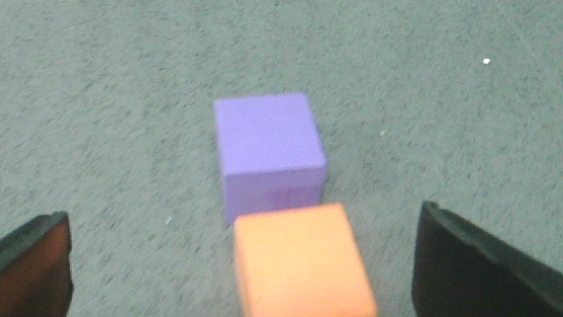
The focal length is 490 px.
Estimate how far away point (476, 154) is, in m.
0.367
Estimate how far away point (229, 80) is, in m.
0.414
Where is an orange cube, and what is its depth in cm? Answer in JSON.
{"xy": [305, 292], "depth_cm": 23.7}
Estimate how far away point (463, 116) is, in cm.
39.1
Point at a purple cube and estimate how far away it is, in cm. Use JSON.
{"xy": [272, 156], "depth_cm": 29.0}
